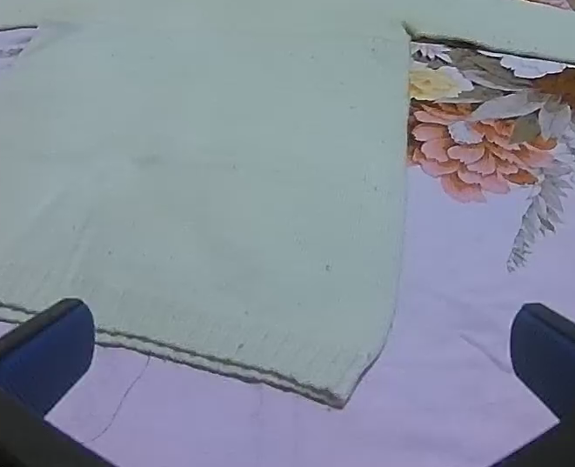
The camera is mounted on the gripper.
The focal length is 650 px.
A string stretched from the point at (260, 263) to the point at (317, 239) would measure 1.4 inches.
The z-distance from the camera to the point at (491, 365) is 11.6 inches.
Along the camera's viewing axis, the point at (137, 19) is 23.7 inches out.
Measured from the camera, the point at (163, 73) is 20.3 inches away.
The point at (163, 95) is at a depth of 19.2 inches.
